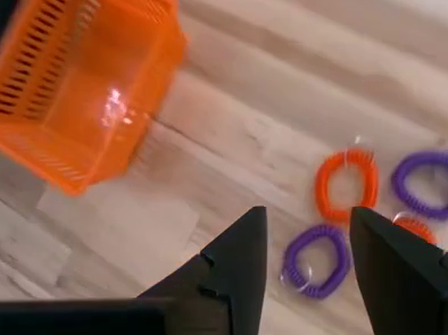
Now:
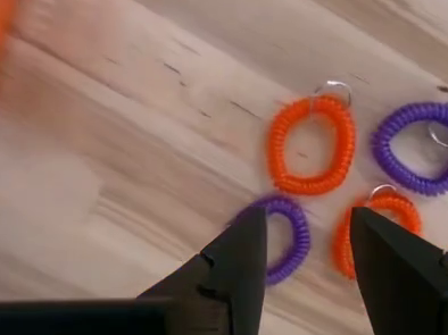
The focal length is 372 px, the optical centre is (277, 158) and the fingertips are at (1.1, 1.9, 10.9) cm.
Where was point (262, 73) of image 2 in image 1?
[311, 137]
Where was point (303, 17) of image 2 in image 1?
[337, 100]
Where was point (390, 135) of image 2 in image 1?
[404, 175]
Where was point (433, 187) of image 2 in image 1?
[443, 214]
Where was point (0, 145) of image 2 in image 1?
[134, 192]
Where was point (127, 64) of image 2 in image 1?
[222, 135]
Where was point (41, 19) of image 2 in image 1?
[172, 110]
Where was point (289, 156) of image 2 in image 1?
[331, 194]
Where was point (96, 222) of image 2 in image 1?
[190, 247]
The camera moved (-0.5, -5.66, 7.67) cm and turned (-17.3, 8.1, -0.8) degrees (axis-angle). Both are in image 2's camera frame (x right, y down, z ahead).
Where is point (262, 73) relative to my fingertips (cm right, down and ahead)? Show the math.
Match in image 1: (311, 137)
Lens distortion: small
Corrected for the turn = (311, 137) rotated by (17.3, -8.1, 0.8) degrees = (260, 19)
Parallax in y = 19 - 73 = -54 px
Pixels from centre = 19 - 158 = -139 px
Depth = (focal length * move down - pixels from centre * move ahead) / parallax = (372 * (-5.66) - (-139) * 7.67) / (-54) = (-2105.52 - (-1066.13)) / (-54) = -1039.39 / (-54) = 19.2 cm
Right of the camera = (x - centre x) * depth / focal length = (262 - 277) * 19.2 / 372 = -0.8 cm
Down from the camera = (y - centre y) * depth / focal length = (73 - 158) * 19.2 / 372 = -4.4 cm
From the fingertips = (right, down, depth) - fingertips = (-0.8, -4.4, 19.2) - (1.1, 1.9, 10.9) = (-1.9, -6.3, 8.3) cm
Between the fingers? no
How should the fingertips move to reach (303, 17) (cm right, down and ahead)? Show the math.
Match in image 1: (337, 100)
Lens distortion: small
Corrected for the turn = (337, 100) rotated by (17.3, -8.1, 0.8) degrees = (288, -23)
Parallax in y = -23 - 17 = -40 px
Pixels from centre = -23 - 158 = -181 px
Depth = (focal length * move down - pixels from centre * move ahead) / parallax = (372 * (-5.66) - (-181) * 7.67) / (-40) = (-2105.52 - (-1388.27)) / (-40) = -717.25 / (-40) = 17.9 cm
Right of the camera = (x - centre x) * depth / focal length = (303 - 277) * 17.9 / 372 = 1.3 cm
Down from the camera = (y - centre y) * depth / focal length = (17 - 158) * 17.9 / 372 = -6.8 cm
From the fingertips = (right, down, depth) - fingertips = (1.3, -6.8, 17.9) - (1.1, 1.9, 10.9) = (0.2, -8.7, 7.0) cm
Between the fingers? no
